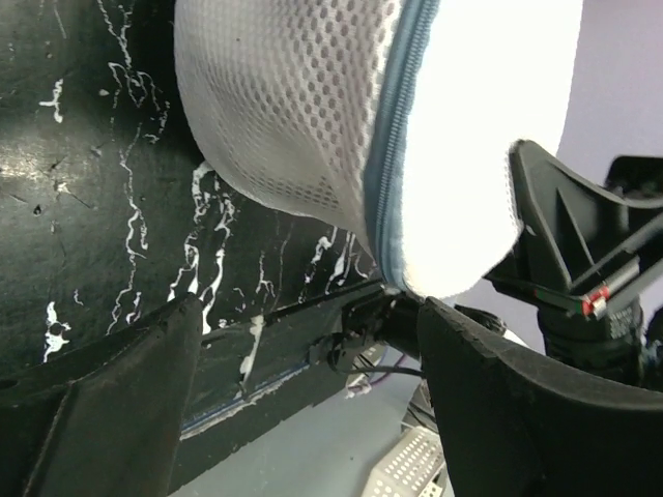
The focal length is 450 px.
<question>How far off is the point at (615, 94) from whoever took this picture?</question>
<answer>Close to 61.3 cm.</answer>
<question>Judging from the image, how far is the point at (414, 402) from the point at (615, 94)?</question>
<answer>About 56.5 cm.</answer>
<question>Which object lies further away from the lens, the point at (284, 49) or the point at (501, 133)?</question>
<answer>the point at (501, 133)</answer>
